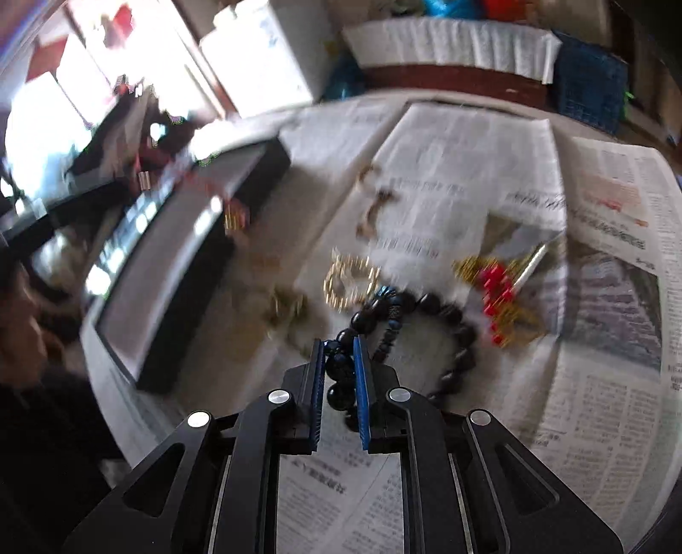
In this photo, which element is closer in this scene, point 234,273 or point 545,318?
point 545,318

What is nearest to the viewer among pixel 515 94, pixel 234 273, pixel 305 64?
pixel 234 273

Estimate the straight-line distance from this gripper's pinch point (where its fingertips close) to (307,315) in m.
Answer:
0.06

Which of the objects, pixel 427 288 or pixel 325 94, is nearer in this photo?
pixel 427 288

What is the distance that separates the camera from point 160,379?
0.563 ft

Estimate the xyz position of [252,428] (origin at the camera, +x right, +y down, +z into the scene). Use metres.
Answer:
(-0.024, 0.040, 0.061)

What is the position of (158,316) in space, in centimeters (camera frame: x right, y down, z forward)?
(-19.6, 3.7, 23.1)

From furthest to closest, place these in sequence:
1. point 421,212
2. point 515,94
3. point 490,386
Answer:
point 515,94
point 421,212
point 490,386

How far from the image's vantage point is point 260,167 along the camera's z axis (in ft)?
0.81

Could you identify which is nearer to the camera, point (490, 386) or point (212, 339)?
point (490, 386)

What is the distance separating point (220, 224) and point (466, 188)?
217 mm

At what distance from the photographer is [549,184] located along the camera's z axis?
0.17m

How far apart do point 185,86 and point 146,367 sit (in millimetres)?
2655

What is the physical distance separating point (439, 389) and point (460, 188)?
0.16 metres

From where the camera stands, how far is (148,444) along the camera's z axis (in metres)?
0.16

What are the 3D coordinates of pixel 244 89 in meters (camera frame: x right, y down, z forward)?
(-0.736, -1.462, 1.496)

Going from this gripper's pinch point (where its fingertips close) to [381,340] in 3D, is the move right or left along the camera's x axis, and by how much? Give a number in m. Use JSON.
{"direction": "right", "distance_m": 0.022}

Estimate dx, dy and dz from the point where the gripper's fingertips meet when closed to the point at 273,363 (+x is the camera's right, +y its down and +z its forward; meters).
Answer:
(-0.047, 0.019, 0.040)

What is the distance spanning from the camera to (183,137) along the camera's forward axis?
1220 millimetres

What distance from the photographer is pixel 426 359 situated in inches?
5.53

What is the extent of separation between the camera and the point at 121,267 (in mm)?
253

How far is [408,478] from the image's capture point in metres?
0.05

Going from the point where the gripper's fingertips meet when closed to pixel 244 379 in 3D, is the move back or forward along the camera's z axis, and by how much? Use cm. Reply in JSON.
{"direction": "forward", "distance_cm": 3.9}

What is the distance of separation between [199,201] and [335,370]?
32.0cm

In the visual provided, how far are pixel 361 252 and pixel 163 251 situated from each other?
266 mm

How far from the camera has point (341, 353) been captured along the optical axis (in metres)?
0.12

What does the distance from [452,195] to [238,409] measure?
23.1 centimetres
